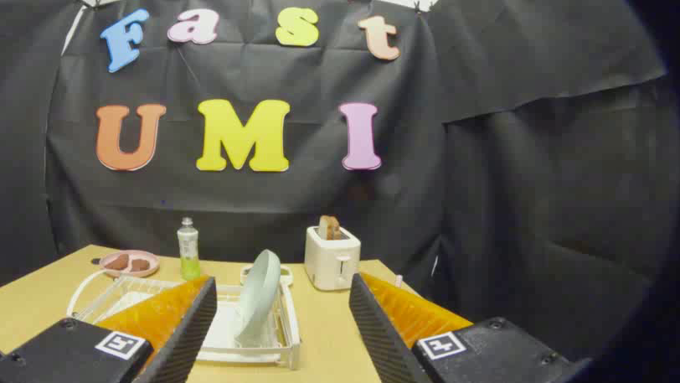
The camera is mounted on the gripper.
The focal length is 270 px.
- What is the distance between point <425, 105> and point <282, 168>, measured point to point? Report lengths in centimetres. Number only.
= 69.5
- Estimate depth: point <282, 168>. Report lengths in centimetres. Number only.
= 98.1
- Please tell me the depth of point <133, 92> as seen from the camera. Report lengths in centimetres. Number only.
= 76.9
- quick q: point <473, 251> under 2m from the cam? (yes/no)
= Yes
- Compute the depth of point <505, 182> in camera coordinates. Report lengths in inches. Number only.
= 30.5
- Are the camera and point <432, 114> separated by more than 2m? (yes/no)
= No
